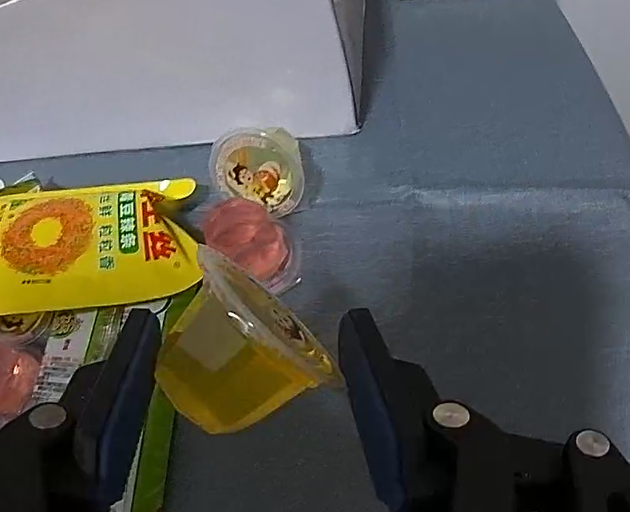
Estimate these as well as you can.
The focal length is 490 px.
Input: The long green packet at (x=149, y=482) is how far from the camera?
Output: 0.16 m
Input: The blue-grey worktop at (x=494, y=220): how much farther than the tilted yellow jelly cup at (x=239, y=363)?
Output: 0.11 m
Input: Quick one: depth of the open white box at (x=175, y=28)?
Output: 0.21 m
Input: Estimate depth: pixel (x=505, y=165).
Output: 0.23 m
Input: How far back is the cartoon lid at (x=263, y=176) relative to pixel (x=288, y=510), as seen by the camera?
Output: 0.06 m
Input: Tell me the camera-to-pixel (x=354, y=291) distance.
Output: 0.21 m
